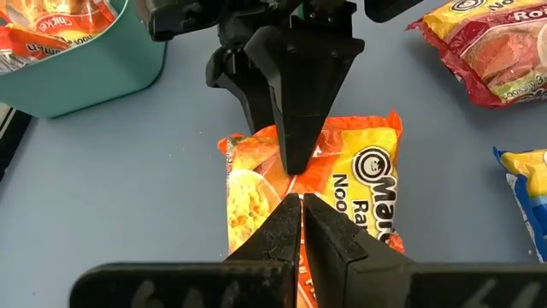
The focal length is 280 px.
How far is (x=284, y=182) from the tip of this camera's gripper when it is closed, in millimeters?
57

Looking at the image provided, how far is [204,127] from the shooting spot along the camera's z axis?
0.26 meters

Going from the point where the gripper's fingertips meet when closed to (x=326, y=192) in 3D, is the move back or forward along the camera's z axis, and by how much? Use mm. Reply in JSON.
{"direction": "forward", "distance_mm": 51}

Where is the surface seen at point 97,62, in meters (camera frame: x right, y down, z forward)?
(-0.173, -0.091, 0.265)

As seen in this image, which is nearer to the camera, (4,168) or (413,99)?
(413,99)

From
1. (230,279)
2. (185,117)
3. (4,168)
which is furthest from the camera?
(4,168)

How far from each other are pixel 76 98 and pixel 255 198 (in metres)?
0.27

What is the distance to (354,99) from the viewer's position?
0.23 m

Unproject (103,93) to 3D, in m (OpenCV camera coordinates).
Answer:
(-0.191, -0.070, 0.305)

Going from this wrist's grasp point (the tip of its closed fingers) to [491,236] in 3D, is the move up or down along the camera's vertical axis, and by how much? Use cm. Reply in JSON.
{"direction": "down", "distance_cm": 2.7}

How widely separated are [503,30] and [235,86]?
185 millimetres

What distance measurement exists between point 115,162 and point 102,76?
90mm

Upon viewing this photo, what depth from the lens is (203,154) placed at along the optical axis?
247mm

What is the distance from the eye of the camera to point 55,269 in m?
0.23

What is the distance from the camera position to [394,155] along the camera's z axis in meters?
0.16

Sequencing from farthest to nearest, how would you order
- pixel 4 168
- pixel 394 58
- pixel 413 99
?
pixel 4 168 → pixel 394 58 → pixel 413 99

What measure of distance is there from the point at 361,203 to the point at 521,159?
94 mm

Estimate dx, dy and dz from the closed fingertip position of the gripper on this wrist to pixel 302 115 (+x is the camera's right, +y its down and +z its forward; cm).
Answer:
(0.4, -4.1, 4.2)

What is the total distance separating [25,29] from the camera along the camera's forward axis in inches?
9.56

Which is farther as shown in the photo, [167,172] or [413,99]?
[167,172]

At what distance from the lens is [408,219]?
17.6 cm

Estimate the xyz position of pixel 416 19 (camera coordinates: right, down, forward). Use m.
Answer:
(0.132, -0.129, 0.257)

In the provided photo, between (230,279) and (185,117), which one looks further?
(185,117)

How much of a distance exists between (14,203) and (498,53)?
1.472 ft

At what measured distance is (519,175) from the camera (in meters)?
0.15

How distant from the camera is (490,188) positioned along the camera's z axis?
0.17m

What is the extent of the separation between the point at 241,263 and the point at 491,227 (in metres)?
0.18
